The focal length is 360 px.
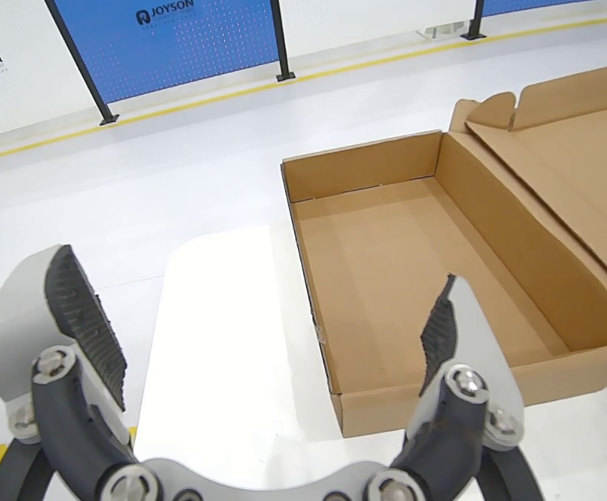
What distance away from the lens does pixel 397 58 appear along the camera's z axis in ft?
8.766

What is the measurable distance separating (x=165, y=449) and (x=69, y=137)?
294.0 centimetres

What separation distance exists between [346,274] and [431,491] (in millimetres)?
329

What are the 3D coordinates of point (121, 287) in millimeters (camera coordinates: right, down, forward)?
(-746, 151, 1388)

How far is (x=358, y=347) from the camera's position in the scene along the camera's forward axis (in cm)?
32.9

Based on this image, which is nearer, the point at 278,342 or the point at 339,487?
the point at 339,487

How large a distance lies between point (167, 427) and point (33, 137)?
10.559ft

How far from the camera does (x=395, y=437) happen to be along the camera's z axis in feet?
0.898

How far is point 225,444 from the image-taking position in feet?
0.909

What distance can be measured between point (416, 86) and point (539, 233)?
2.285m

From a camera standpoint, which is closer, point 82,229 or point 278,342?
point 278,342

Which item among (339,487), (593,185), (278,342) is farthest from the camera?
(593,185)

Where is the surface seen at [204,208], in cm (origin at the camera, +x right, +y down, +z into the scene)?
(-47.6, -20.0, 169.0)

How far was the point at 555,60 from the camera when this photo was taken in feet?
7.742

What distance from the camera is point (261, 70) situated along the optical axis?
110.49 inches

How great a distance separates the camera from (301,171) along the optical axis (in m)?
0.462

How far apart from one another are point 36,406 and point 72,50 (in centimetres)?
314.5

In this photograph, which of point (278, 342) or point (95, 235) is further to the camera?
point (95, 235)

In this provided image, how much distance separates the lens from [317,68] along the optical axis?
2.768 meters

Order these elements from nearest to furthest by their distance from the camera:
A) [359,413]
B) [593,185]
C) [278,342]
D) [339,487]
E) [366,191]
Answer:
[339,487] < [359,413] < [278,342] < [593,185] < [366,191]

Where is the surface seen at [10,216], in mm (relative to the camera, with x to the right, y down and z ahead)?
(-1673, -200, 1830)

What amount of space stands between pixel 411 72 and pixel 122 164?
197.4 cm

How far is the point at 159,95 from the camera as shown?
2.767 meters
